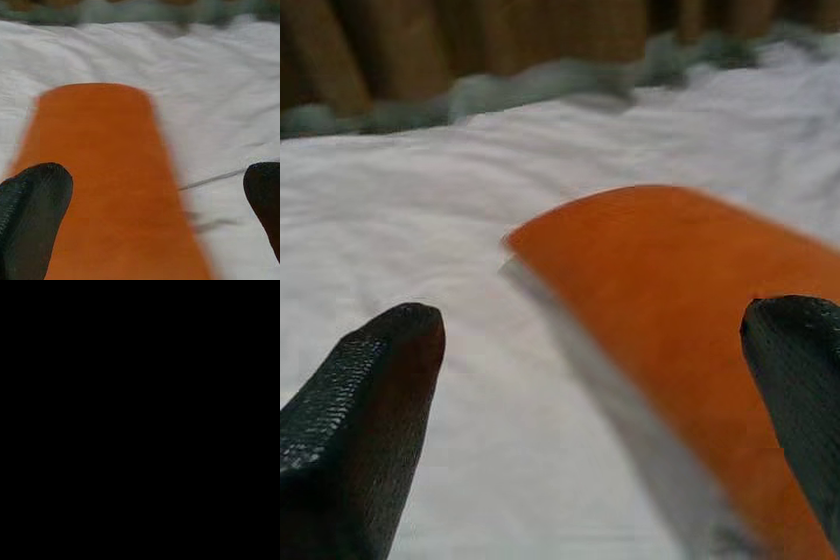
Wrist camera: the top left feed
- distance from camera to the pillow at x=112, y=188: 302 mm
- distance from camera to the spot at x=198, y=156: 485 mm
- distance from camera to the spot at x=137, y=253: 247 mm
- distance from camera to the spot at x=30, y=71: 791 mm
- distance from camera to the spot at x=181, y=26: 936 mm
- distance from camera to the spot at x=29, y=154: 381 mm
